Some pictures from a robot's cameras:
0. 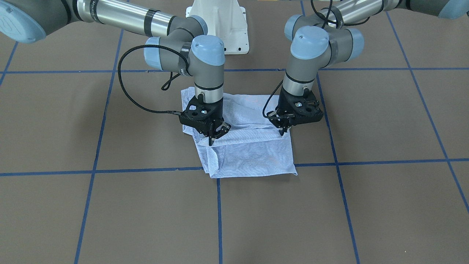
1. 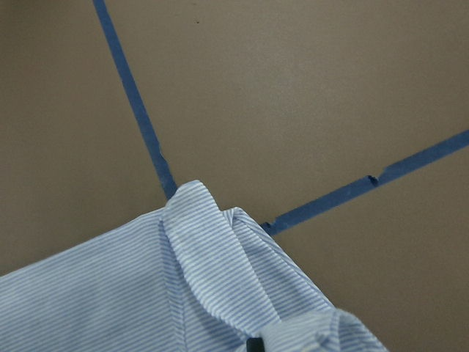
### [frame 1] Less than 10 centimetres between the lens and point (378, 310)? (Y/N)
N

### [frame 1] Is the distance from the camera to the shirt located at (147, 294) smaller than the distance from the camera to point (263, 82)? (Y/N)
Y

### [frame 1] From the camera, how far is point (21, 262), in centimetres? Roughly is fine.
23

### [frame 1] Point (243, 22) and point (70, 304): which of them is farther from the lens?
point (243, 22)

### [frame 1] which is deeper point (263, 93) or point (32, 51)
point (32, 51)

